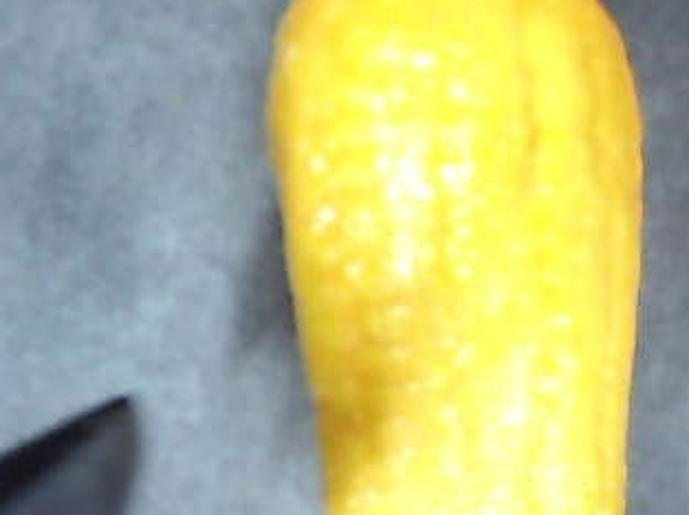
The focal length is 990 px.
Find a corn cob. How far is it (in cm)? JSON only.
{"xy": [465, 346], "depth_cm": 10.6}
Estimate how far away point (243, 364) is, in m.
0.15
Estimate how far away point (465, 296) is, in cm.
10.5
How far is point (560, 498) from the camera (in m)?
0.11
